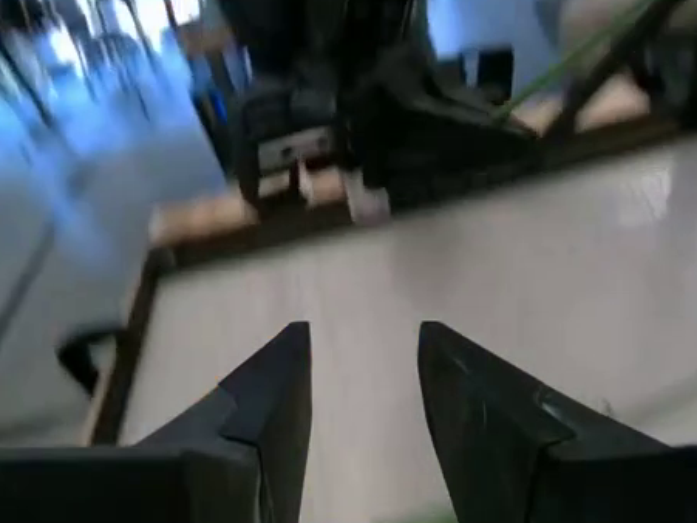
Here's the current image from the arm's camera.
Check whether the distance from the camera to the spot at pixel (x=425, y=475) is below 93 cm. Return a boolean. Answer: True
